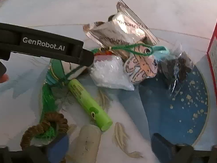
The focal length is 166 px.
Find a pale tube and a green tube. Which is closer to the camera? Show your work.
Pale tube: at (87, 148), depth ~ 17.2 cm
Green tube: at (90, 101), depth ~ 20.1 cm
Compare the depths: 17.2 < 20.1
Closer to the camera: pale tube
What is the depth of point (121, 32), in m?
0.227
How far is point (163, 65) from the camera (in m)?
0.212
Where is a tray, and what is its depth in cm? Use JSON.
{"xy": [173, 108], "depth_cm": 20.4}
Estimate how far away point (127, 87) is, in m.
0.214
